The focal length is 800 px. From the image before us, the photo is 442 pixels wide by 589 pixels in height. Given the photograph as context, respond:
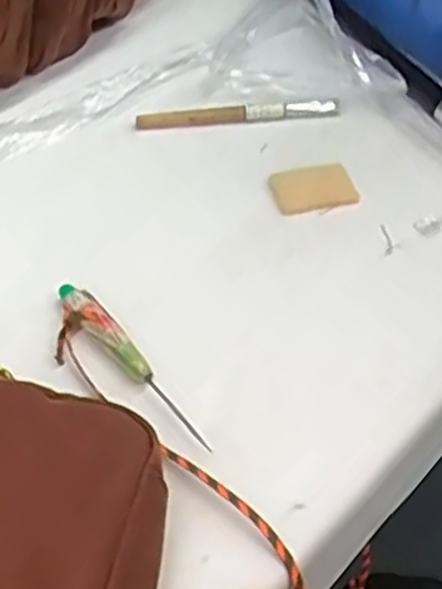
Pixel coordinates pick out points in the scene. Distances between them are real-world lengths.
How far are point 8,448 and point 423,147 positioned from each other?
1.079 feet

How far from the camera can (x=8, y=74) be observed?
0.520 metres

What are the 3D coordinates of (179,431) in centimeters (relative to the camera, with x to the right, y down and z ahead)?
(-1.8, 6.1, 34.7)

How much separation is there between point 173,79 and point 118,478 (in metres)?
0.333

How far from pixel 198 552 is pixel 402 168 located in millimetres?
268

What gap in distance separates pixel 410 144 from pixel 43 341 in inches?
10.07

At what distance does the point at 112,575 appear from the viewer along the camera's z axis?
10.09 inches

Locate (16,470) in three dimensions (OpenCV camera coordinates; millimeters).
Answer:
(-69, 60, 266)

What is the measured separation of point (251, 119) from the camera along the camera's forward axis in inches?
20.34

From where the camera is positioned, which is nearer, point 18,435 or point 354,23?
point 18,435

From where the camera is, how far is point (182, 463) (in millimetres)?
332

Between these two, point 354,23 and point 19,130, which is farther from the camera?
point 354,23

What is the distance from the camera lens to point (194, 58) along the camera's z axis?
552mm

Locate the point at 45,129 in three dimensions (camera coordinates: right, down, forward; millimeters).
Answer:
(-106, -98, 498)

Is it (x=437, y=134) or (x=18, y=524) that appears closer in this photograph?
(x=18, y=524)

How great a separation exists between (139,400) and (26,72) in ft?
0.892

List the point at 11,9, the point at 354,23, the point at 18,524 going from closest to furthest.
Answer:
1. the point at 18,524
2. the point at 11,9
3. the point at 354,23

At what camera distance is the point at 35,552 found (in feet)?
0.839

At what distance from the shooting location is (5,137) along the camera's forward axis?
1.616 feet

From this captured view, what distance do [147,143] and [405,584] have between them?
358mm

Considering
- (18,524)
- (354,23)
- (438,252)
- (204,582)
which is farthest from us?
(354,23)

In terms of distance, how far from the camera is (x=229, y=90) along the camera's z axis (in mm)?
530

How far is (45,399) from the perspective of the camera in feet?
0.956
